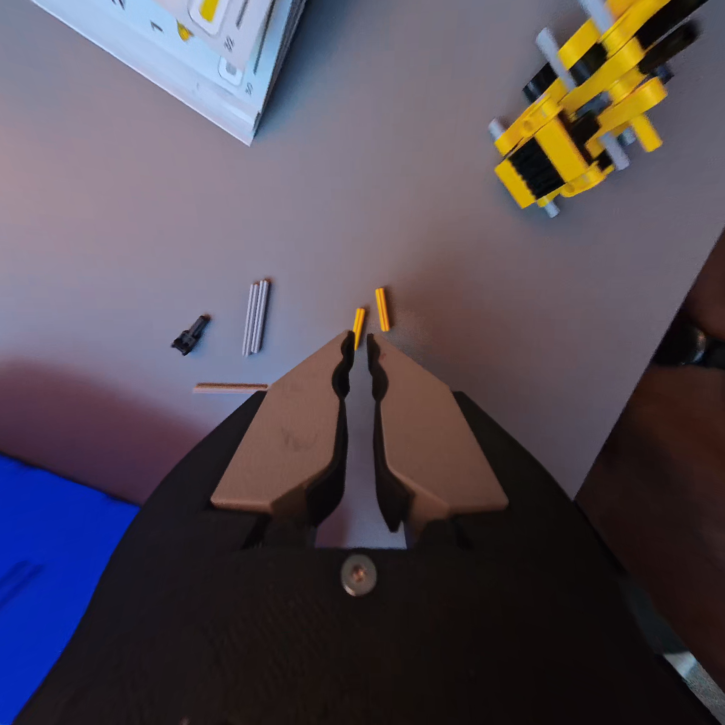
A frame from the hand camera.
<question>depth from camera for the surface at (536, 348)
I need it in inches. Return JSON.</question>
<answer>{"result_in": 7.2}</answer>
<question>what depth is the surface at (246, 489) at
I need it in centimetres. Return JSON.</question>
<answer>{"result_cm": 6.7}</answer>
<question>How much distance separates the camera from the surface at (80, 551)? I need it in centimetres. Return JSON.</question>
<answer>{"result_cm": 14.4}</answer>
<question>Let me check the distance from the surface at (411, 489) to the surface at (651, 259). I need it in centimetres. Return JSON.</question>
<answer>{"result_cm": 20.5}</answer>
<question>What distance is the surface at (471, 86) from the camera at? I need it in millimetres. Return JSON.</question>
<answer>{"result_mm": 147}</answer>
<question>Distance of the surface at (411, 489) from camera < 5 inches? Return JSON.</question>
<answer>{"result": true}</answer>
